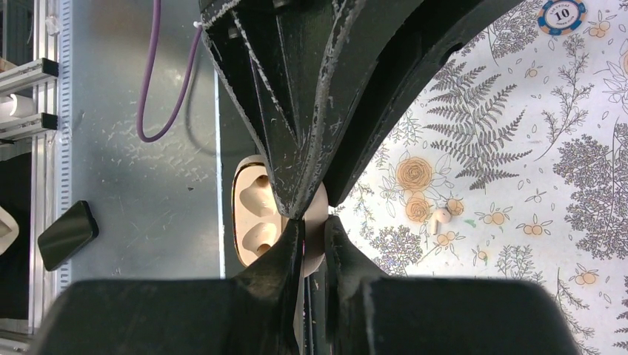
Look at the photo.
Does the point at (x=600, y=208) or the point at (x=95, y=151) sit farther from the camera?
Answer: point at (x=95, y=151)
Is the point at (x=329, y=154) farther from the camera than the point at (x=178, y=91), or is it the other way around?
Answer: point at (x=178, y=91)
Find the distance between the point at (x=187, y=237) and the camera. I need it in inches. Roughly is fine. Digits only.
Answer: 19
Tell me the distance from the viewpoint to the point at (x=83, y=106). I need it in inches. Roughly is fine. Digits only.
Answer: 23
